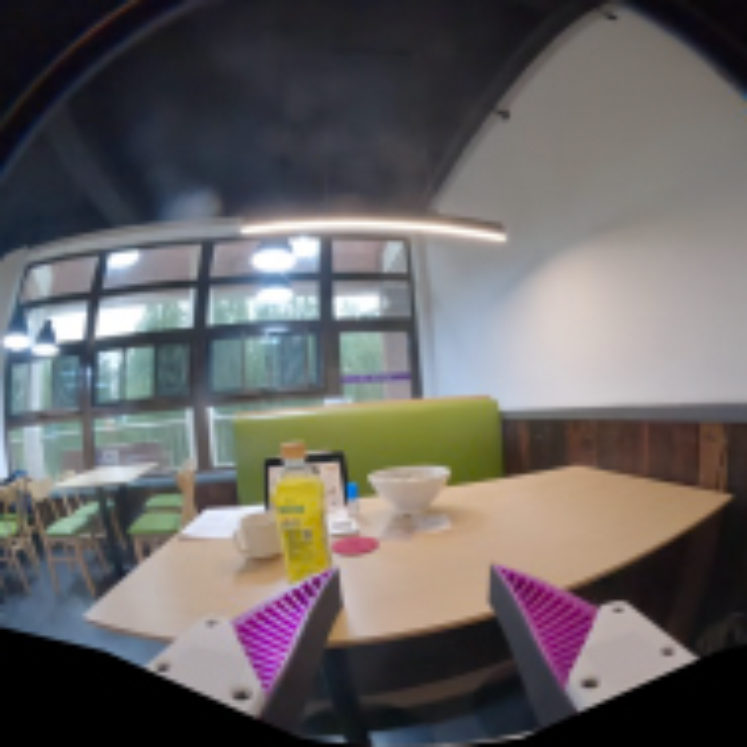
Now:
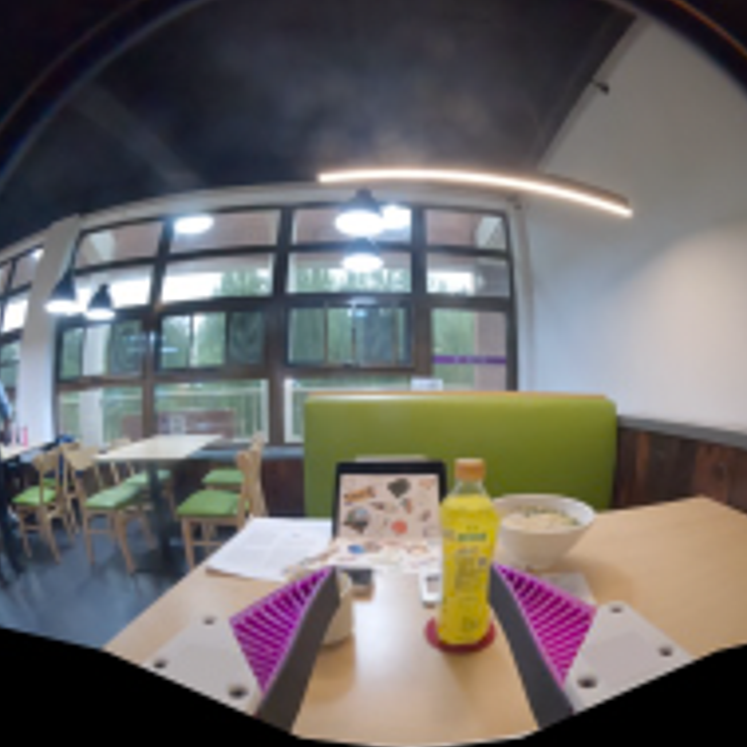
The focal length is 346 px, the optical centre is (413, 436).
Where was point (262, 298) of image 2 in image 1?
[185, 330]
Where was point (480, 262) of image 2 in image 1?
[384, 286]
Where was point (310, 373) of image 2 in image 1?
[231, 400]
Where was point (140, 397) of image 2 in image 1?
[80, 431]
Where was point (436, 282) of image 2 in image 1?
[343, 307]
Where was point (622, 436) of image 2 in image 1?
[506, 428]
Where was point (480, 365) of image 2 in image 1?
[386, 382]
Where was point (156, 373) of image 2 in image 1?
[93, 408]
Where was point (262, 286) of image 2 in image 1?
[184, 319]
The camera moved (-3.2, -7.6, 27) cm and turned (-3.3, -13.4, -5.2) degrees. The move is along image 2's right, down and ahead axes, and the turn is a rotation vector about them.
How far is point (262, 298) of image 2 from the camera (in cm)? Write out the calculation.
Match in image 1: (185, 330)
Lens distortion: too large to triangulate
Depth by eye ≈ 283.4 cm
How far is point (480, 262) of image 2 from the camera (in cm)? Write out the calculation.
Match in image 1: (384, 286)
Lens distortion: too large to triangulate
Depth by eye ≈ 308.0 cm
